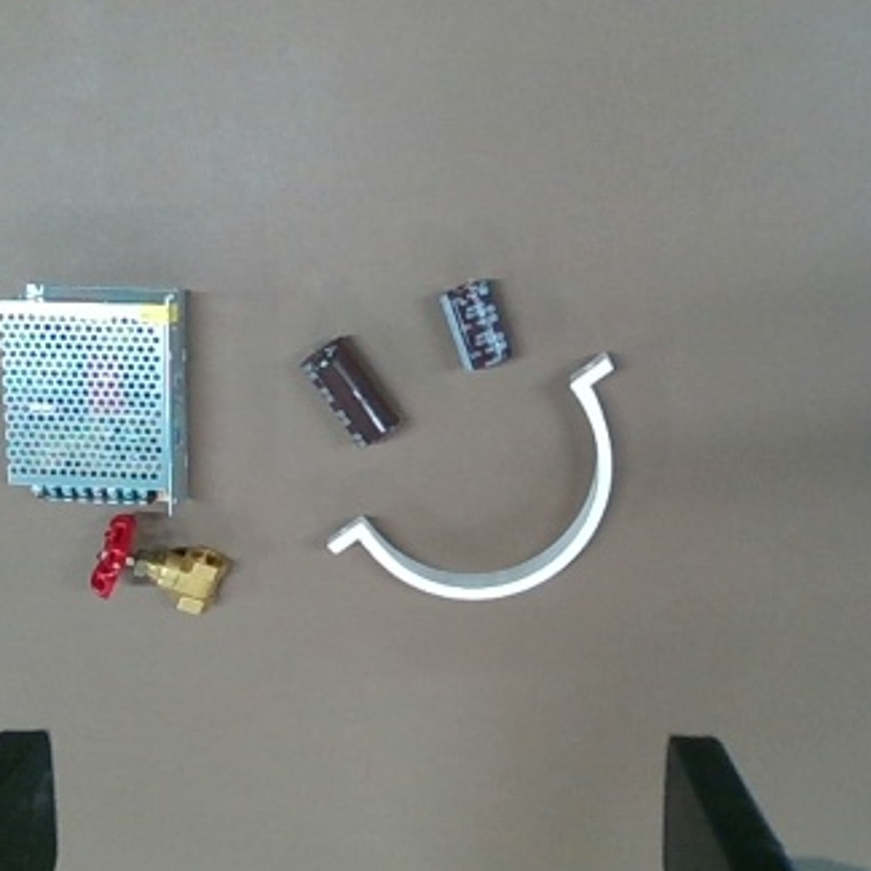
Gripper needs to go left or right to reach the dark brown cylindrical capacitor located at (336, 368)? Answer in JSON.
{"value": "left"}
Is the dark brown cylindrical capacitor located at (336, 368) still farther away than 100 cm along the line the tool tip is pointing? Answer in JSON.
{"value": false}
